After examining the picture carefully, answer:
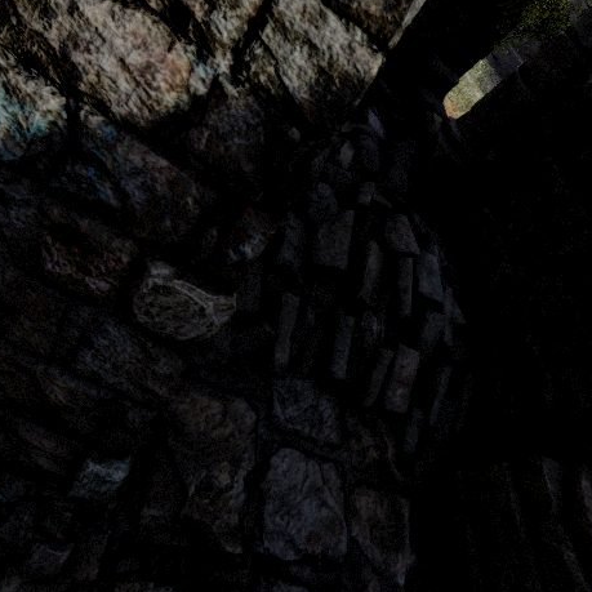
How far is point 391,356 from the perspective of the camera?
4.23 meters

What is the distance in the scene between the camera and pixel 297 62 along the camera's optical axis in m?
1.32

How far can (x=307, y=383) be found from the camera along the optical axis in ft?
13.0

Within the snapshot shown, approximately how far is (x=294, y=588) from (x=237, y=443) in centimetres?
108

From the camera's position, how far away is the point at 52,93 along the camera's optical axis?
1.28m

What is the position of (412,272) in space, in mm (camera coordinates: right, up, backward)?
(1271, 256, -4638)

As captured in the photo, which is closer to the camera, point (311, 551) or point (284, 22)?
point (284, 22)

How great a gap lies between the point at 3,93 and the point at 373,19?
3.92ft

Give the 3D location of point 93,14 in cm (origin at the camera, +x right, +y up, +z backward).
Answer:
(-62, 85, -122)

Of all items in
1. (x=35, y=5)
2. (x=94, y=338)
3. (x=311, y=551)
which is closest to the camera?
(x=35, y=5)

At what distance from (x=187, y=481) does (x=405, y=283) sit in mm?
2987

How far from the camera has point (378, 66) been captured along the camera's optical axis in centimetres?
138

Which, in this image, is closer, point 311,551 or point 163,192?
point 163,192

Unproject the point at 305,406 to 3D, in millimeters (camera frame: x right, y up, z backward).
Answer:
(76, -1022, -3815)

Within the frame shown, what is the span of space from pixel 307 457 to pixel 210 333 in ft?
7.68

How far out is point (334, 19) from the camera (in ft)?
4.23

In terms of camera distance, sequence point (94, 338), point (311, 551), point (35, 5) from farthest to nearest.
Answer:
1. point (311, 551)
2. point (94, 338)
3. point (35, 5)

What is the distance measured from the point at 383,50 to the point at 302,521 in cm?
320

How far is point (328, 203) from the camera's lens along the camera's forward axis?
4.50 metres

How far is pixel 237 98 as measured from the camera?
135 cm

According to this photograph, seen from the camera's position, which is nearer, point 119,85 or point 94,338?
point 119,85

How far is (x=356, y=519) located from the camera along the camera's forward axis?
360cm

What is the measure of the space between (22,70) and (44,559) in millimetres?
2229
